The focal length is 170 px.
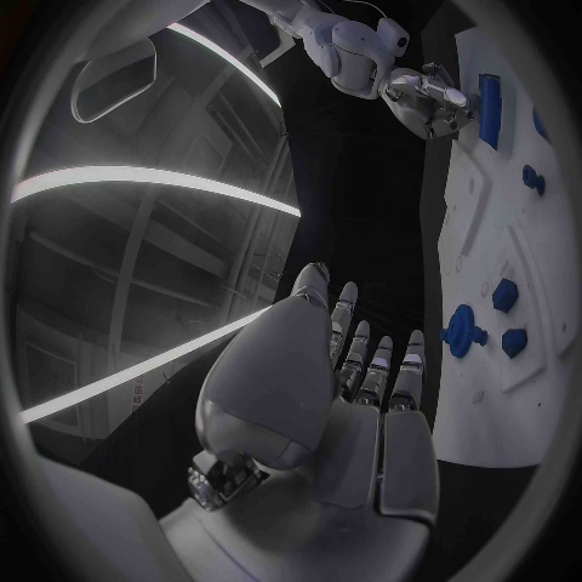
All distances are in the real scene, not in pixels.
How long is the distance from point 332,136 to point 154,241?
1999 mm

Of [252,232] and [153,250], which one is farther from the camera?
[252,232]

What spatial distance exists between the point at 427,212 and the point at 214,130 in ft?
8.342

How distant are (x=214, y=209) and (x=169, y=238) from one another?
27.06 inches

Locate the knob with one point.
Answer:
(462, 331)

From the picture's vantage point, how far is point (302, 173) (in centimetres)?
145.5

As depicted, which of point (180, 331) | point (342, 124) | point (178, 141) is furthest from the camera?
point (180, 331)

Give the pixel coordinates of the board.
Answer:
[479, 414]

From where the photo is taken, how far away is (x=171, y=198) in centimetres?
154.0

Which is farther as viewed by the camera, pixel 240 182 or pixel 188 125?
pixel 240 182

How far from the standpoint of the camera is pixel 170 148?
135.8 cm

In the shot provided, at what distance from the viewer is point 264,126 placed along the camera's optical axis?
224.0 cm

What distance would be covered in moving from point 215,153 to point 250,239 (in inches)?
44.46

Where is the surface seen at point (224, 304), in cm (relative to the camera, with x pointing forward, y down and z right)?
(216.9, 14.0, -95.1)

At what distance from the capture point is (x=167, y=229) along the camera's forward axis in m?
1.547

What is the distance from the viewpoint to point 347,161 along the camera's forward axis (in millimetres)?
1102

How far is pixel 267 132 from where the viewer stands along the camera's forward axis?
2.305 metres

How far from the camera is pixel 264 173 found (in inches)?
92.88

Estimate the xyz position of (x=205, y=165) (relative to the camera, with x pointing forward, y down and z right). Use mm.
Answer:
(1768, -1355, -1173)
